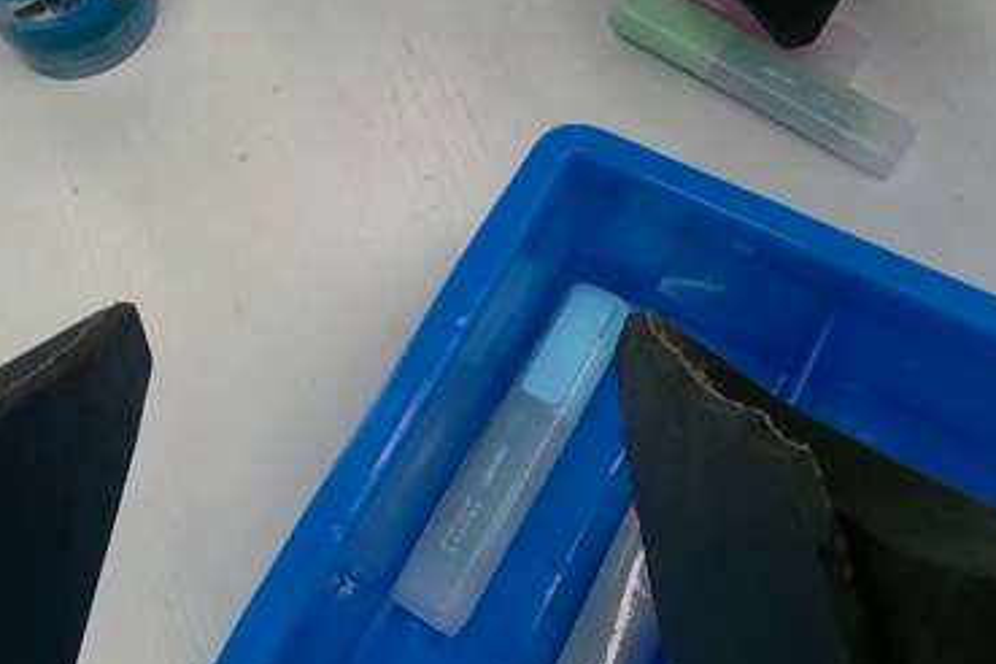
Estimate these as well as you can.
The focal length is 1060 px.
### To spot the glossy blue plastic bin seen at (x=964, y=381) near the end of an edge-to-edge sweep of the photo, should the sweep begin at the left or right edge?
left

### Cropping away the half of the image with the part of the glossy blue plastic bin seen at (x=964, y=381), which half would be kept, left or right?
left

